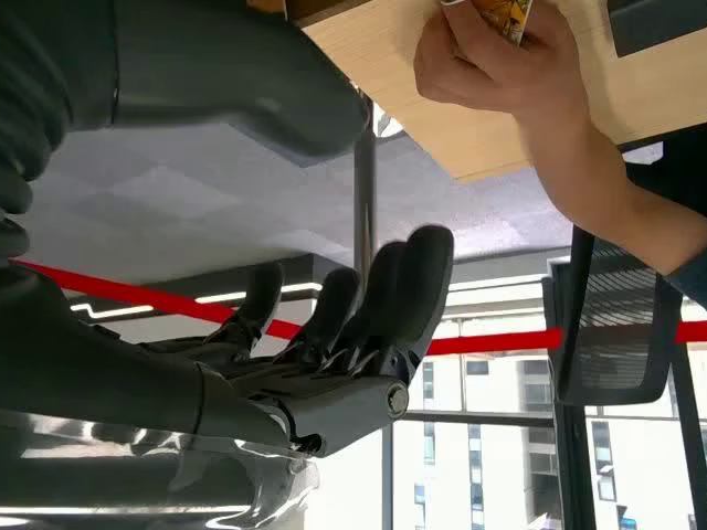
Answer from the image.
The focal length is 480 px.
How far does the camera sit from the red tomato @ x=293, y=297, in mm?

Not in view.

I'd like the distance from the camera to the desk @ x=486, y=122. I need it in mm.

404 mm.

